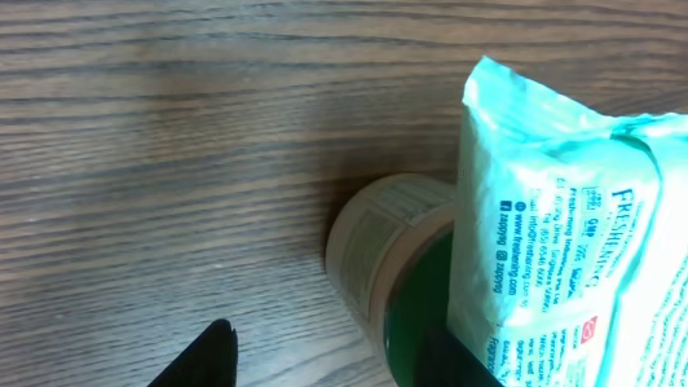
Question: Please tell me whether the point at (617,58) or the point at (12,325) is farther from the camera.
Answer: The point at (617,58)

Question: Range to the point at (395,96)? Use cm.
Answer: 17.1 cm

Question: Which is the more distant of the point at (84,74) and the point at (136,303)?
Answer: The point at (136,303)

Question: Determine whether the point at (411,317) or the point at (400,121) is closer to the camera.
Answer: The point at (411,317)

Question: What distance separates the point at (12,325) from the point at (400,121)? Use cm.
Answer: 16.4 cm

